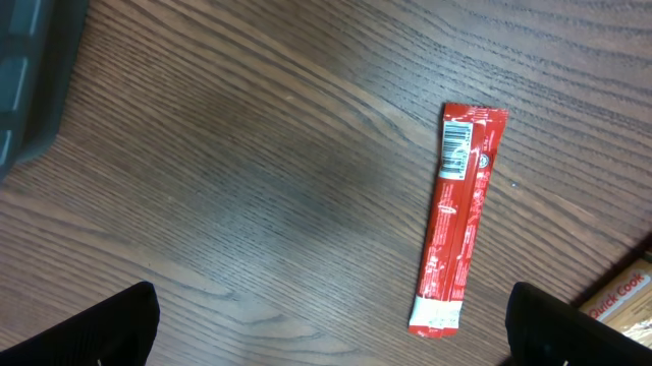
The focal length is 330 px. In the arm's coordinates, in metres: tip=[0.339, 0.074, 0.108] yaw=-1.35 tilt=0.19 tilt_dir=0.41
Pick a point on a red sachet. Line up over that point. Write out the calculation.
Red sachet: pixel (474, 123)
Spot straight below the gripper: (333, 187)
Gap right in the picture ≈ 0.080 m
Gap up in the picture ≈ 0.041 m
Picture right, in the arm's axes = (cos(yaw), sin(yaw)) = (cos(-1.35), sin(-1.35)) = (0.219, -0.976)
Picture up, in the arm's axes = (-sin(yaw), cos(yaw)) = (0.976, 0.219)
Move = gap right * picture right + gap up * picture up = 0.080 * (0.219, -0.976) + 0.041 * (0.976, 0.219) = (0.058, -0.069) m
New position = tip + move = (0.339, 0.074) + (0.058, -0.069) = (0.397, 0.005) m
Distance to move = sqrt(0.058^2 + (-0.069)^2) = 0.090 m
Already lined up (within 0.02 m)? 0.090 >= 0.02, so no
